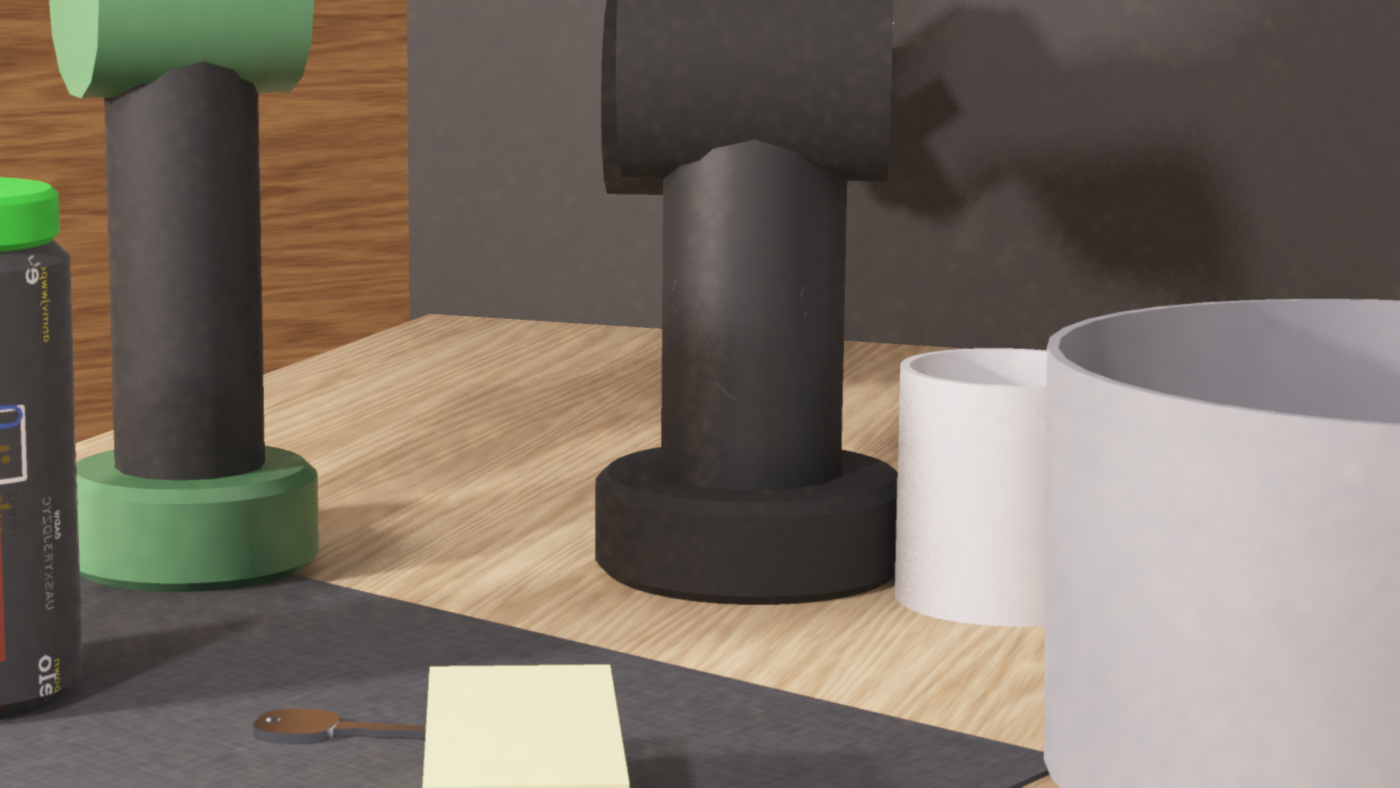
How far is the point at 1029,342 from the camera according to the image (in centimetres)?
144.3

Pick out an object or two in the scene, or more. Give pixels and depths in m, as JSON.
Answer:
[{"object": "block", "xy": [523, 728], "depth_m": 0.708}]

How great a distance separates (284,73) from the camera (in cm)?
95.6

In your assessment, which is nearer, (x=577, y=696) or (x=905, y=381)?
(x=577, y=696)

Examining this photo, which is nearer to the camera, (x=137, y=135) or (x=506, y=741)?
(x=506, y=741)

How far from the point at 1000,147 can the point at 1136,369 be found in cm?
61.0

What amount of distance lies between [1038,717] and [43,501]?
0.29 m

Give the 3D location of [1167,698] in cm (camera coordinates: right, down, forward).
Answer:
(11.6, 7.6, 71.2)

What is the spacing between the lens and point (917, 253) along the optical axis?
145.3cm

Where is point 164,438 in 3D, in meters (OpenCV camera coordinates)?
(-0.180, 0.015, 0.961)

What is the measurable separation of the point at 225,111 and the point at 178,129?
0.02 metres

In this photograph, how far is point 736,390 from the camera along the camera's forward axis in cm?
96.0

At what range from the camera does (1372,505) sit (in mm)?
671

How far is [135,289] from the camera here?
3.131 ft

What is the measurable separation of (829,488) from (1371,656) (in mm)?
314

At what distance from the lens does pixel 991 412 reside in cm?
91.8

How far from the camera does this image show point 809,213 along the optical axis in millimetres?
953

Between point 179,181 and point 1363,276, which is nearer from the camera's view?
point 179,181
